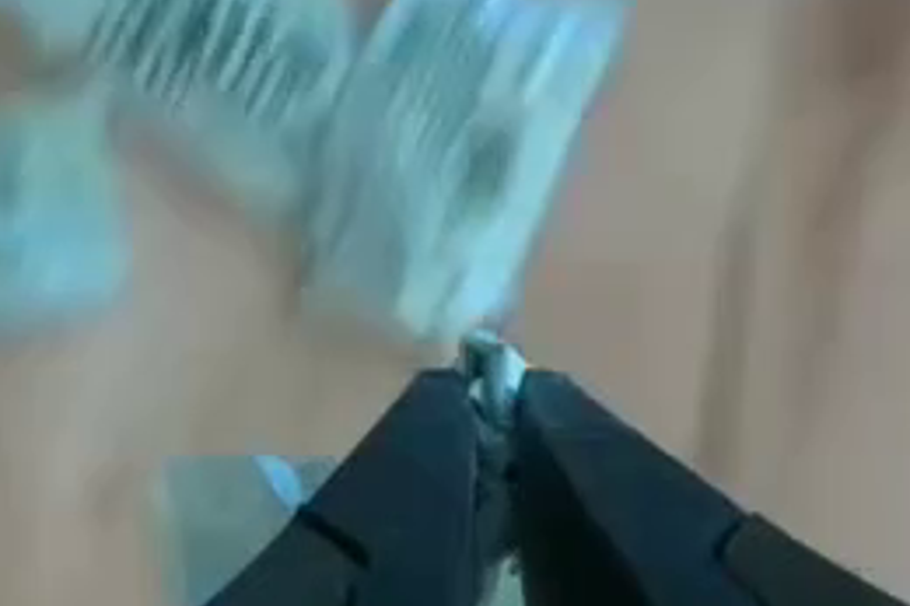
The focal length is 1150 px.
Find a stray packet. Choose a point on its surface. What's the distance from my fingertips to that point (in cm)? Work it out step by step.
Where the fingertips would meet: at (514, 437), depth ~ 10.9 cm
Stray packet: at (477, 71), depth ~ 15.3 cm
Forward = object depth - fingertip depth = 15.3 - 10.9 = 4.4 cm
Right of the fingertips ~ -0.1 cm
Down from the fingertips ~ -4.1 cm
Total distance = sqrt(forward**2 + right**2 + down**2) = sqrt(4.4**2 + (-0.1)**2 + (-4.1)**2) = 6.0 cm
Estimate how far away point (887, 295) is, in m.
0.17
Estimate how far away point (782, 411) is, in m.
0.16
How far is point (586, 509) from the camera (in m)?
0.08
